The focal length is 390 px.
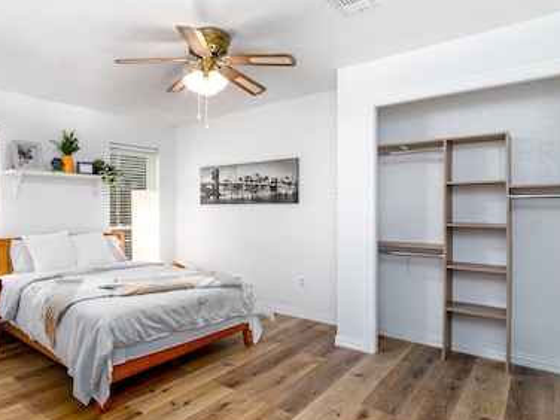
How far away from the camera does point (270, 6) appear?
8.24 feet

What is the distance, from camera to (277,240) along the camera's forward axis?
489 cm

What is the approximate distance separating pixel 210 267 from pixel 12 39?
3.61 metres

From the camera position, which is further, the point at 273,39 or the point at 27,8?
the point at 273,39

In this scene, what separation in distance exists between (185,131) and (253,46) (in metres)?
2.88

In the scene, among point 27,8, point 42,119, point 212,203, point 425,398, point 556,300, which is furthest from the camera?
point 212,203

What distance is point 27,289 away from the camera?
3035 mm

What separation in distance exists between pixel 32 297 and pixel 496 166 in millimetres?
4015

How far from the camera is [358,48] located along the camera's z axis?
331cm

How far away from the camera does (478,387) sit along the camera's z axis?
9.95 feet

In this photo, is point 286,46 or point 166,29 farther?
point 286,46

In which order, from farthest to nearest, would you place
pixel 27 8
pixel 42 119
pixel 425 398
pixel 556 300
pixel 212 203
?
pixel 212 203 > pixel 42 119 > pixel 556 300 > pixel 425 398 > pixel 27 8

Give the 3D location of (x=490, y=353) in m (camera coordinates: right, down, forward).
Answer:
(1.73, 1.21, 3.62)

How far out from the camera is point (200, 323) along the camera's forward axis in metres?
3.07

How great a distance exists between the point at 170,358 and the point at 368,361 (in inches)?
65.1

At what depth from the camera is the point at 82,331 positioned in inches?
94.1

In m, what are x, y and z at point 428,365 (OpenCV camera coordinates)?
(1.15, 1.25, 3.39)

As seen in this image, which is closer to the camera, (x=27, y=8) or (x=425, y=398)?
(x=27, y=8)

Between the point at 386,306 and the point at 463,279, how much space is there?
0.76 m

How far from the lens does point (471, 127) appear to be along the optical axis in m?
3.69

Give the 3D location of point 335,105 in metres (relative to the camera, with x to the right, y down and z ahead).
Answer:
(0.57, -1.16, 4.44)

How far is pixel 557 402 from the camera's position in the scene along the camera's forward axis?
2856mm

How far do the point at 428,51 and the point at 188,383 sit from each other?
3.22m
